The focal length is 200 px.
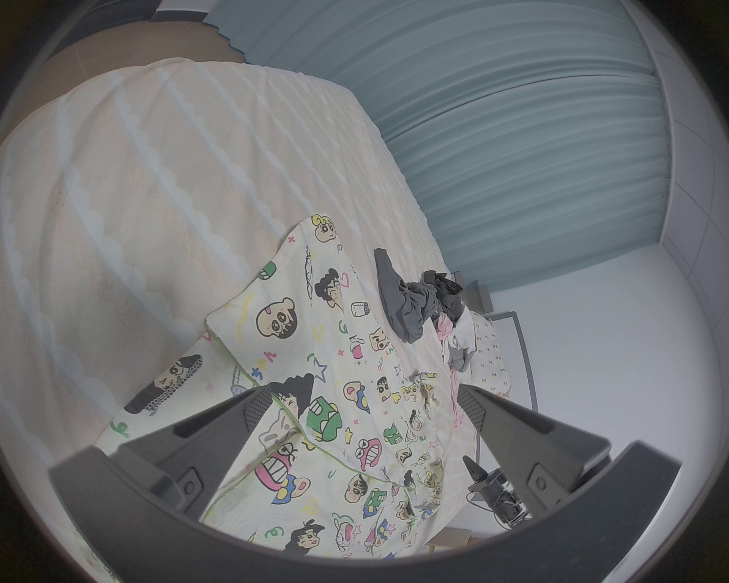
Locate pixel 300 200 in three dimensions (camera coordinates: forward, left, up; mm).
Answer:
(261, 90, 130)

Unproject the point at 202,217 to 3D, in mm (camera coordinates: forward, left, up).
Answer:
(144, 148, 68)

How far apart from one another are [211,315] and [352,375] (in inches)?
7.21

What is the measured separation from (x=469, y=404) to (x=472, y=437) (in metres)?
1.314

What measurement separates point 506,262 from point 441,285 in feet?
4.553

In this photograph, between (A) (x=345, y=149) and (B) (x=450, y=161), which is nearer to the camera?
(A) (x=345, y=149)

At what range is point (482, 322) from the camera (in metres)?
1.410

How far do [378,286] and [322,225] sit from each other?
0.557ft

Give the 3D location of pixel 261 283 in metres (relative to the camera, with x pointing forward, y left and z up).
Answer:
(0.174, 0.096, 0.007)

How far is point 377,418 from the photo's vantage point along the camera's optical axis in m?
0.270

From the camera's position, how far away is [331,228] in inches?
10.99

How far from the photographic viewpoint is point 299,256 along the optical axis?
21.4 cm

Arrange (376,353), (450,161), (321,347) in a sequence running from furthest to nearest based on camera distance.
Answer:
(450,161) → (376,353) → (321,347)

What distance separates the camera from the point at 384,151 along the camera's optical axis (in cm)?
77.2

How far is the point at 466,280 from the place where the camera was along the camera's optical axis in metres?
1.861

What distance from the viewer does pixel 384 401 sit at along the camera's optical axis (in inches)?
11.92

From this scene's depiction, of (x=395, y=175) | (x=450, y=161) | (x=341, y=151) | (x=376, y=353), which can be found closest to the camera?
(x=376, y=353)

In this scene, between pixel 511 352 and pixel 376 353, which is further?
pixel 511 352

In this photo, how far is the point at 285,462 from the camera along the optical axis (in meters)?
0.132

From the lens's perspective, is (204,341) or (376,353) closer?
(204,341)

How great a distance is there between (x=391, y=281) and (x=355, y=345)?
17.1 cm

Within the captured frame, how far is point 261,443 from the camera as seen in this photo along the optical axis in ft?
0.439

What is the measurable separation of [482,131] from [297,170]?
125.3 cm
